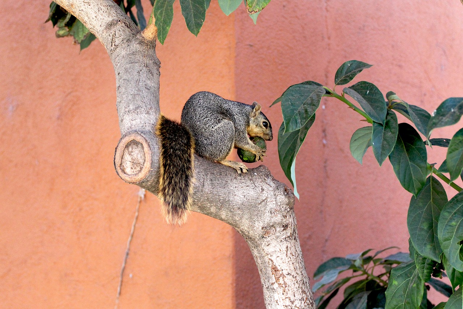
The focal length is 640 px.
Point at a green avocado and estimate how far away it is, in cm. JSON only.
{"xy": [249, 154], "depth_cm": 132.3}
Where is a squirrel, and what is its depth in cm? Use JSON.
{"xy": [207, 142], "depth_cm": 123.8}
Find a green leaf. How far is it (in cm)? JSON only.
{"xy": [426, 218], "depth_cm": 103.4}
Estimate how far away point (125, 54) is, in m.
1.15
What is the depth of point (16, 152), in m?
1.79
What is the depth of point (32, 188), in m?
1.75
